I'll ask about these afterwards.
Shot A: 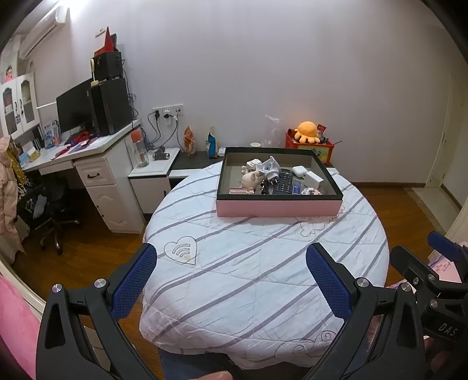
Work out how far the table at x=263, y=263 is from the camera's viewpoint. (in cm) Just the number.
29.2

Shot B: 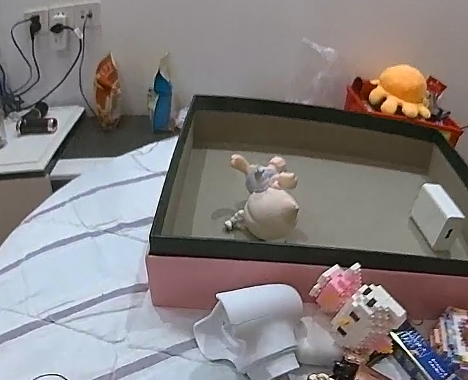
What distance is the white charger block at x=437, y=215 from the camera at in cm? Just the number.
31.6

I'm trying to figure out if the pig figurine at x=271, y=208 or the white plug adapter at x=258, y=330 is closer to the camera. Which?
white plug adapter

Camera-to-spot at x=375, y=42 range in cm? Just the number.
114.4

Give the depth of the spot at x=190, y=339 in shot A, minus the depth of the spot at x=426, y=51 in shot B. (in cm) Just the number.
-95.1

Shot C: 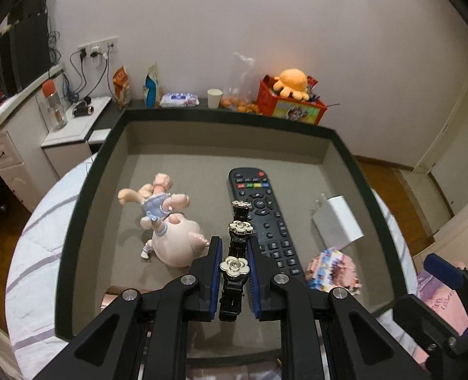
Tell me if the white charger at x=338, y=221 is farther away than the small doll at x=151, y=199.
Yes.

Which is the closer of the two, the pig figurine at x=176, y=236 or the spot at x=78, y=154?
pig figurine at x=176, y=236

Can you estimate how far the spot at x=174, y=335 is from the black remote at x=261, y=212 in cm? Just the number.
14.3

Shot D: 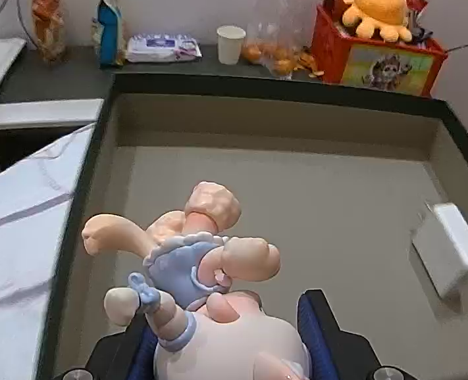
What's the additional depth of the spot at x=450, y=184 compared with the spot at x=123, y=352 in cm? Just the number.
22.0

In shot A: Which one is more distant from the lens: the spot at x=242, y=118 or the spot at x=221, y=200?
spot at x=242, y=118

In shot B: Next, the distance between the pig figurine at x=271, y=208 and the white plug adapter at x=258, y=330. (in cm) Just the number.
10.5

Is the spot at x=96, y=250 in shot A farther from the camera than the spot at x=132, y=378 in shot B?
Yes.

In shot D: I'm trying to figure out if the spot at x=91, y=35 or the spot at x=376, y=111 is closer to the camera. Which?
spot at x=376, y=111

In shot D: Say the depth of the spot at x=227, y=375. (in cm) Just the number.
8.0

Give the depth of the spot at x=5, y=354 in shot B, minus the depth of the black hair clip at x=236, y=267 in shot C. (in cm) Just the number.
11.5

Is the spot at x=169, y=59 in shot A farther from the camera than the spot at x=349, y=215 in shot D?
Yes.

